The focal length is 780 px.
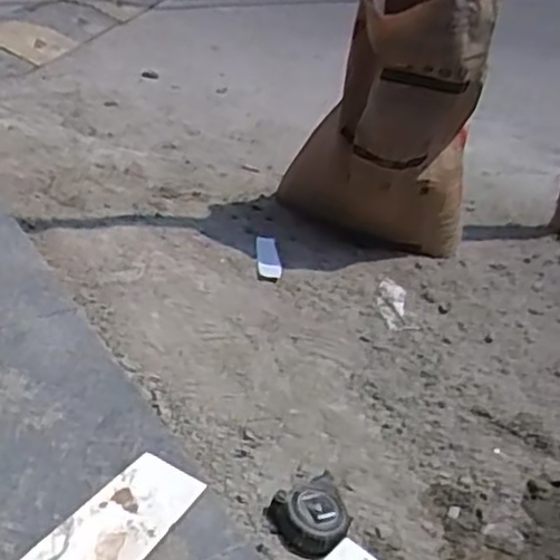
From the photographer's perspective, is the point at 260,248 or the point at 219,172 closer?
the point at 260,248

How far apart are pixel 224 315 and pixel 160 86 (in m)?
1.223

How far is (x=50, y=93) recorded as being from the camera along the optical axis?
206.4 centimetres

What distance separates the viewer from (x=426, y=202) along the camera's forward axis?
133.1 centimetres

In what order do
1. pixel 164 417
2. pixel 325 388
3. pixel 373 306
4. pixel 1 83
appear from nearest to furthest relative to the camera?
pixel 164 417 → pixel 325 388 → pixel 373 306 → pixel 1 83

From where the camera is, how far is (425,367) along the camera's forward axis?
113.7 centimetres

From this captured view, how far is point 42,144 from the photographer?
161.9cm

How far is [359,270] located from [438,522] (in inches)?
21.74

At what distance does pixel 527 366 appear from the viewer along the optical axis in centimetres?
119.2

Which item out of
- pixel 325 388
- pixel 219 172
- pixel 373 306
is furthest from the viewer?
pixel 219 172

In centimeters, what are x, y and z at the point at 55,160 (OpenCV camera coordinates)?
(-45.1, -24.1, 155.8)

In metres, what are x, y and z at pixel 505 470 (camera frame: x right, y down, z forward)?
(0.274, 0.231, 0.955)

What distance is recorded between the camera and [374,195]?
1344 millimetres

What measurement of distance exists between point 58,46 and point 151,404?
1854 millimetres

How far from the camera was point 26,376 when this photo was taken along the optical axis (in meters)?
0.861

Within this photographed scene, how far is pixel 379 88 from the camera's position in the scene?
1.216m

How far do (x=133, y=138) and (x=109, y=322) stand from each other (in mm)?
914

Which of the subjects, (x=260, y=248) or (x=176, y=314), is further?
(x=260, y=248)

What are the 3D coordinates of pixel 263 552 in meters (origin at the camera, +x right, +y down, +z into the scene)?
(-0.015, 0.253, 0.724)

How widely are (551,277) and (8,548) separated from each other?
1.109 metres

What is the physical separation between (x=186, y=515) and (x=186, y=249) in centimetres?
61.0

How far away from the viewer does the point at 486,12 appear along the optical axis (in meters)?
1.116

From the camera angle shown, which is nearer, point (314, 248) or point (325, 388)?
point (325, 388)
